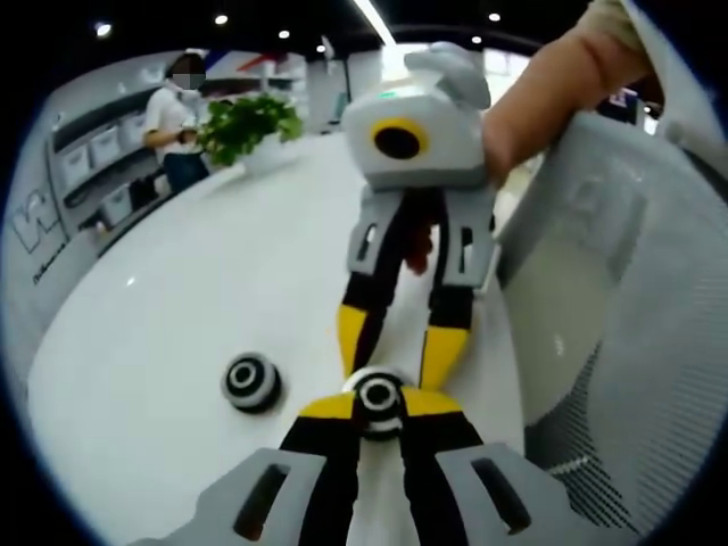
distance point <561, 201> and point <321, 109>
[1] 14.56 m [2] 8.43 m [3] 2.82 m [4] 4.88 m

4

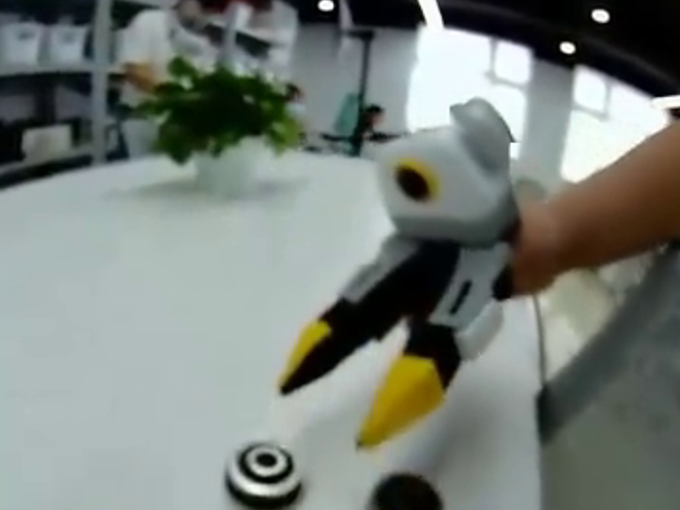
distance point <484, 78> and point <6, 105>
[1] 2.88 m [2] 4.80 m

2

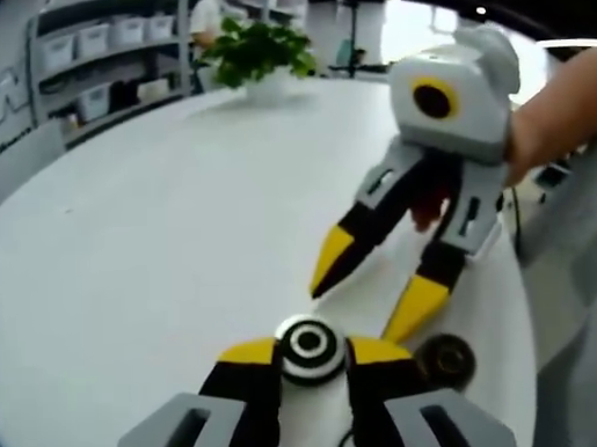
distance point <264, 149> and point <227, 109>
[1] 0.40 m [2] 0.73 m

1

